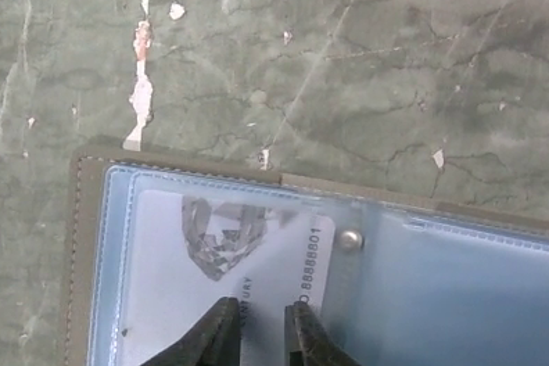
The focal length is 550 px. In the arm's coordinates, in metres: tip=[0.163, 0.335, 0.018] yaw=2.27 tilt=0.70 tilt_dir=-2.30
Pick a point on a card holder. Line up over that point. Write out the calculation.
Card holder: at (434, 291)
Where the gripper would land: (275, 300)
Gap right in the picture ≈ 0.045 m
Gap up in the picture ≈ 0.004 m
Picture right, in the arm's axes = (cos(yaw), sin(yaw)) = (cos(2.27), sin(2.27)) = (-0.644, 0.765)
Picture up, in the arm's axes = (-sin(yaw), cos(yaw)) = (-0.765, -0.644)
Move = gap right × picture right + gap up × picture up = 0.045 × (-0.644, 0.765) + 0.004 × (-0.765, -0.644) = (-0.032, 0.032) m
Goal = tip + move = (0.163, 0.335) + (-0.032, 0.032) = (0.131, 0.367) m
Distance to move = √((-0.032)² + 0.032²) = 0.045 m
Lined up to begin with (within 0.02 m)? 0.045 ≥ 0.02, so no
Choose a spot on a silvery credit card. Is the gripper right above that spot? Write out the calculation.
Silvery credit card: at (200, 250)
Where the gripper would land: (275, 300)
Gap right in the picture ≈ -0.022 m
Gap up in the picture ≈ 0.014 m
Picture right, in the arm's axes = (cos(yaw), sin(yaw)) = (cos(2.27), sin(2.27)) = (-0.644, 0.765)
Picture up, in the arm's axes = (-sin(yaw), cos(yaw)) = (-0.765, -0.644)
Move = gap right × picture right + gap up × picture up = -0.022 × (-0.644, 0.765) + 0.014 × (-0.765, -0.644) = (0.003, -0.026) m
Goal = tip + move = (0.163, 0.335) + (0.003, -0.026) = (0.166, 0.309) m
Distance to move = √(0.003² + (-0.026)²) = 0.026 m
Lined up (within 0.02 m)? 0.026 ≥ 0.02, so no
